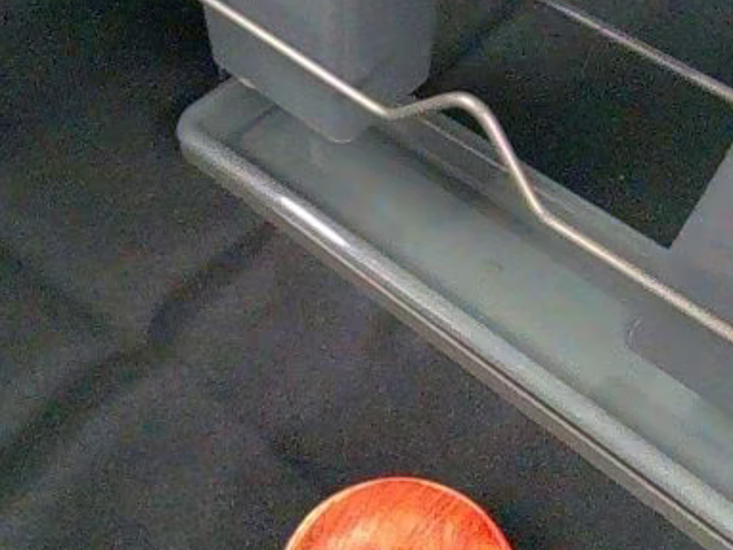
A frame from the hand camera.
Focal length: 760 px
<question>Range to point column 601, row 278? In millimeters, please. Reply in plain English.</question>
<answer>From where the picture was taken, point column 601, row 278 is about 244 mm away.</answer>
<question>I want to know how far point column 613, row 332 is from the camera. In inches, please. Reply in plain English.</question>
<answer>Point column 613, row 332 is at a depth of 9.2 in.</answer>
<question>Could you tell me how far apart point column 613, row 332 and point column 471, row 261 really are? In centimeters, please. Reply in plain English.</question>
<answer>Measured point to point, point column 613, row 332 and point column 471, row 261 are 4.9 cm apart.</answer>
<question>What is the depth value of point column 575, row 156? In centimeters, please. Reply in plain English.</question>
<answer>The distance between the lens and point column 575, row 156 is 28.9 cm.</answer>
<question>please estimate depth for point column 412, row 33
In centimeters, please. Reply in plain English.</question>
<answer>The range from the camera to point column 412, row 33 is 21.8 cm.</answer>
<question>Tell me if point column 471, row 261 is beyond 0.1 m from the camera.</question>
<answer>yes</answer>
